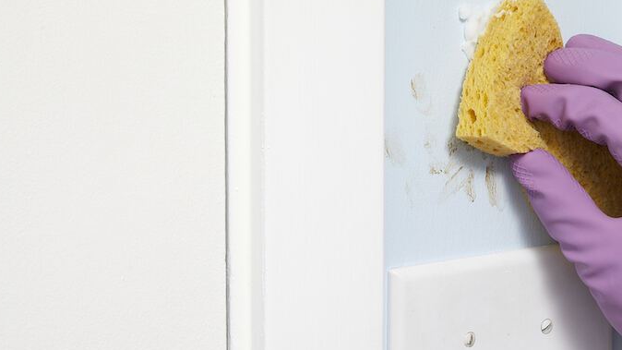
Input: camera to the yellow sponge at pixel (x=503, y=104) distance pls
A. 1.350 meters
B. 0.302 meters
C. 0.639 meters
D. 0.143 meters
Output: C
